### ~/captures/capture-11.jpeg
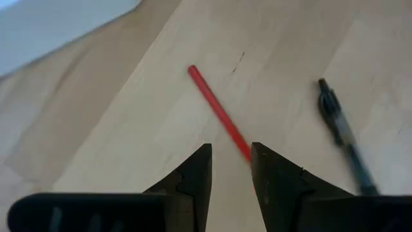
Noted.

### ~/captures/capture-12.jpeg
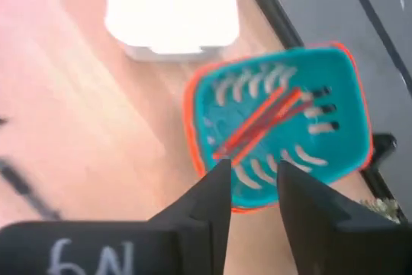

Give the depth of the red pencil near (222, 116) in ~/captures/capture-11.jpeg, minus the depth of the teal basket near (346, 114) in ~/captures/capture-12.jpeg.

-17.8 centimeters

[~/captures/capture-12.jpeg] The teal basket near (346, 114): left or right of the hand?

right

